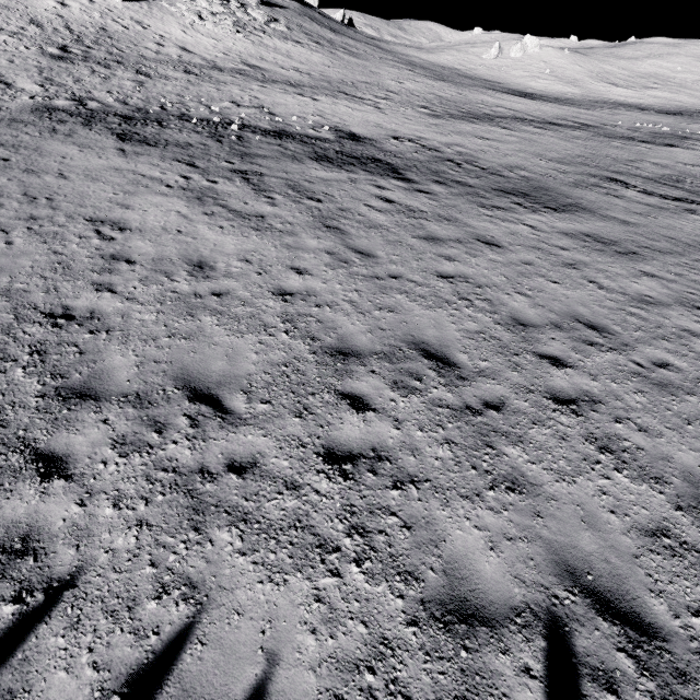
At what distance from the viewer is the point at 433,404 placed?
19.0 feet

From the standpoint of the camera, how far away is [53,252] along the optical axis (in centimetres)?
792

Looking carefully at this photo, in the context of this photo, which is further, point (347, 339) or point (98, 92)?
point (98, 92)

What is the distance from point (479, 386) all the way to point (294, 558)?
404cm

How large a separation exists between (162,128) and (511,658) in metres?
21.1

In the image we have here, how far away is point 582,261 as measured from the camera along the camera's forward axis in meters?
10.3

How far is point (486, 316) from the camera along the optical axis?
7.77 m

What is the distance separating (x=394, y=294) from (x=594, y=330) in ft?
14.8

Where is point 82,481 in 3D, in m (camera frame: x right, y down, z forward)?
(-3.30, 1.63, 4.32)

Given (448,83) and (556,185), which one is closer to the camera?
(556,185)

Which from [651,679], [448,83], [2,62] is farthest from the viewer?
[448,83]

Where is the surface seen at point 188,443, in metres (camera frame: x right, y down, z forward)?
(-2.23, 1.29, 4.84)

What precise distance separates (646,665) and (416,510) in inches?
103

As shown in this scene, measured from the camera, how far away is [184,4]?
3741 cm

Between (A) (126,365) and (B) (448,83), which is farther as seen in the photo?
(B) (448,83)

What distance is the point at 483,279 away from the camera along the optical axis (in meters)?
8.98

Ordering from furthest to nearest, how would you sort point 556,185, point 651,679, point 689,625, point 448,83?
1. point 448,83
2. point 556,185
3. point 689,625
4. point 651,679

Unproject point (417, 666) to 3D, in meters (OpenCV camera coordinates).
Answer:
(0.64, 3.04, 3.36)

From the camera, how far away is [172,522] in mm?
4086

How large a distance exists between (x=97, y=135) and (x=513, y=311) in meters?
17.5

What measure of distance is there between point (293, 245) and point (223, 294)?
108 inches

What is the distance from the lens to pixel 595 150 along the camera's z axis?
22.0m

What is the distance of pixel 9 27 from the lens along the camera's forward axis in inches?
1018
